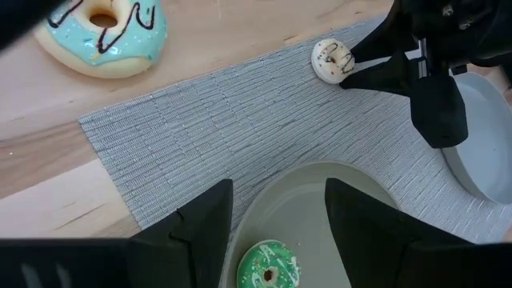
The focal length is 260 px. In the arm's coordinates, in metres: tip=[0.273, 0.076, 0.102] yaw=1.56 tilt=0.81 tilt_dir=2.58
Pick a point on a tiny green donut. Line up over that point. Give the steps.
Tiny green donut: pixel (269, 268)
Going straight down, the gripper lands at: (205, 209)
Offset right in the image: about 0.043 m
Offset up in the image: about -0.042 m
Image right, in the arm's axes = (cos(yaw), sin(yaw)) = (cos(1.56), sin(1.56)) = (0.011, 1.000)
Image up, in the arm's axes = (-sin(yaw), cos(yaw)) = (-1.000, 0.011)
Move = offset right * image right + offset up * image up = 0.043 * (0.011, 1.000) + (-0.042) * (-1.000, 0.011) = (0.042, 0.043) m
Goal = tip + move = (0.273, 0.076) + (0.042, 0.043) = (0.315, 0.119) m
Length of the move = sqrt(0.042^2 + 0.043^2) = 0.060 m
Lined up already (within 0.02 m)? 0.060 >= 0.02, so no
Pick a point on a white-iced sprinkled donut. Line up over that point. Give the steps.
White-iced sprinkled donut: pixel (333, 61)
Going straight down, the gripper lands at: (205, 209)
Offset right in the image: about 0.118 m
Offset up in the image: about 0.154 m
Image right, in the arm's axes = (cos(yaw), sin(yaw)) = (cos(1.56), sin(1.56)) = (0.011, 1.000)
Image up, in the arm's axes = (-sin(yaw), cos(yaw)) = (-1.000, 0.011)
Move = offset right * image right + offset up * image up = 0.118 * (0.011, 1.000) + 0.154 * (-1.000, 0.011) = (-0.153, 0.120) m
Goal = tip + move = (0.273, 0.076) + (-0.153, 0.120) = (0.120, 0.196) m
Length of the move = sqrt((-0.153)^2 + 0.120^2) = 0.194 m
Lined up already (within 0.02 m)? 0.194 >= 0.02, so no
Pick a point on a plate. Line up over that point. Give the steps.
Plate: pixel (478, 159)
Going straight down, the gripper lands at: (205, 209)
Offset right in the image: about 0.403 m
Offset up in the image: about 0.083 m
Image right, in the arm's axes = (cos(yaw), sin(yaw)) = (cos(1.56), sin(1.56)) = (0.011, 1.000)
Image up, in the arm's axes = (-sin(yaw), cos(yaw)) = (-1.000, 0.011)
Move = offset right * image right + offset up * image up = 0.403 * (0.011, 1.000) + 0.083 * (-1.000, 0.011) = (-0.079, 0.404) m
Goal = tip + move = (0.273, 0.076) + (-0.079, 0.404) = (0.194, 0.480) m
Length of the move = sqrt((-0.079)^2 + 0.404^2) = 0.412 m
Lined up already (within 0.02 m)? 0.412 >= 0.02, so no
